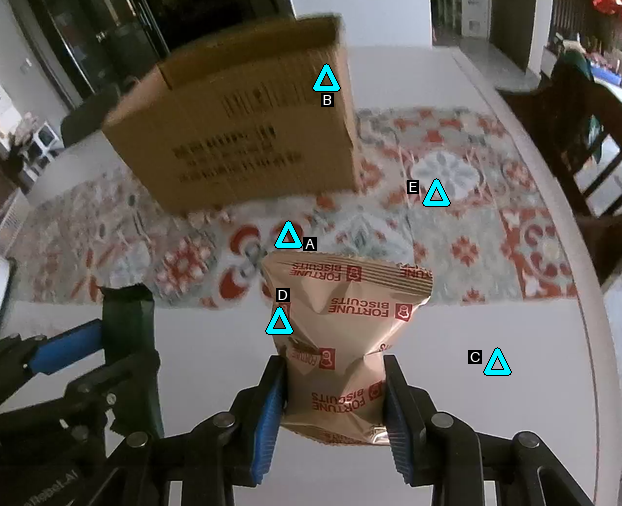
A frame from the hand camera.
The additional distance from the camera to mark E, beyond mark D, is 0.170 m.
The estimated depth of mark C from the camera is 0.175 m.
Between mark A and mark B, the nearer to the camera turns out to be mark B.
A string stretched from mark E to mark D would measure 0.231 m.
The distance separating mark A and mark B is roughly 0.146 m.
